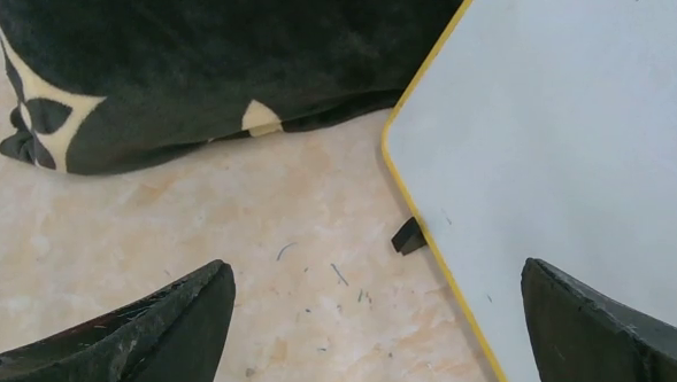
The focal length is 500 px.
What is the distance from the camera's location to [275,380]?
1.263 ft

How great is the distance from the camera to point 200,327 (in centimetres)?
12.1

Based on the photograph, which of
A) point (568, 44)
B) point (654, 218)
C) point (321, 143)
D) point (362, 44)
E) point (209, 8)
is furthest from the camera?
point (321, 143)

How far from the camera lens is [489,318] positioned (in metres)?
0.334

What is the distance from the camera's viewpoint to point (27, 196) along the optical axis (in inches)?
20.37

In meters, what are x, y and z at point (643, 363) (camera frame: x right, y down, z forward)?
(0.049, 0.028, 0.074)

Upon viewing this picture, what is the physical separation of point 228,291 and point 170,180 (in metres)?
0.374

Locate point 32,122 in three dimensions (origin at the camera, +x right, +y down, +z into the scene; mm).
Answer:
(-243, -55, 425)

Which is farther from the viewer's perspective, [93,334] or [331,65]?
[331,65]

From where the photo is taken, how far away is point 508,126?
0.313 meters

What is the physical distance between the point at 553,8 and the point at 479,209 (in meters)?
0.135

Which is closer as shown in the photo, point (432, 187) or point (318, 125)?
point (432, 187)

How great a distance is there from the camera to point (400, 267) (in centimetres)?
40.7

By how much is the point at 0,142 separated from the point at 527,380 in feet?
1.801

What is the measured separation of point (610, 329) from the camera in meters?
0.085

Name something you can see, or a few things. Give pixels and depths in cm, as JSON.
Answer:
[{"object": "whiteboard", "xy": [651, 129], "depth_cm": 23.5}]

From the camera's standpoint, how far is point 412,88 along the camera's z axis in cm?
39.5

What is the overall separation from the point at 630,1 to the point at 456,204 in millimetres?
169
